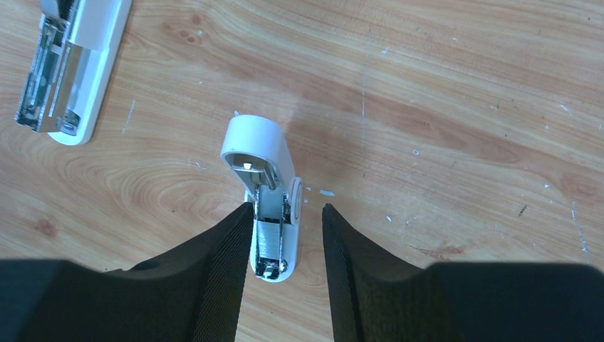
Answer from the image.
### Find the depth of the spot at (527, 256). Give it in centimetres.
16.6 cm

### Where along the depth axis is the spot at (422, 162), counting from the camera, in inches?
6.6 in

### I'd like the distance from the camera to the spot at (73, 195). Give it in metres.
0.206 m

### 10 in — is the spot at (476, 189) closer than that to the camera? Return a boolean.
true

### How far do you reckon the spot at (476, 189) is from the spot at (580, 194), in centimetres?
5.1 cm

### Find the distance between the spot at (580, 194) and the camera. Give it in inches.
6.2 in

